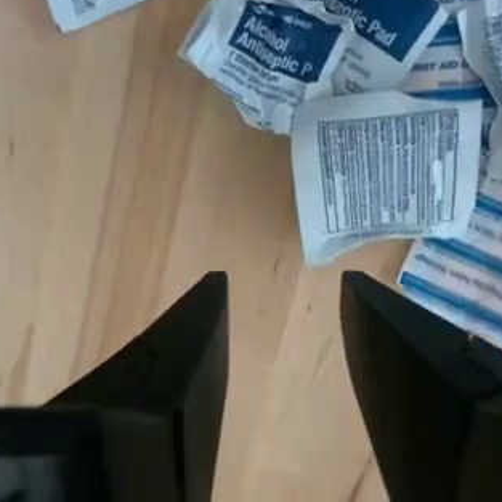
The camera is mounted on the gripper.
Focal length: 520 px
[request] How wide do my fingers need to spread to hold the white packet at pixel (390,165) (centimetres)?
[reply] 5.2 centimetres.
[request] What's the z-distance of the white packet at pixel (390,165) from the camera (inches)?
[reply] 5.8 inches.
